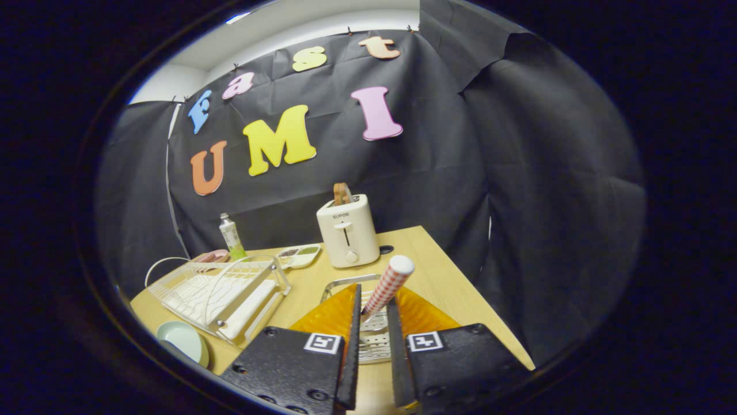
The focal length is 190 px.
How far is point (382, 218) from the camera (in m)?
0.740
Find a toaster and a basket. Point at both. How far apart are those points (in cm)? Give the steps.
Toaster: pixel (348, 233), depth ≈ 39.8 cm
Basket: pixel (371, 334), depth ≈ 18.5 cm
Difference in the image plane ≈ 13.4 cm
Depth difference = 39.8 − 18.5 = 21.3 cm
Straight-line distance = √(difference in the image plane² + depth difference²) = √(13.4² + 21.3²) = 25.2 cm
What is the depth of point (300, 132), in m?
0.672
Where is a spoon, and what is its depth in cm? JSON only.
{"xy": [387, 285], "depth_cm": 8.8}
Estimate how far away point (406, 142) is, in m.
0.694
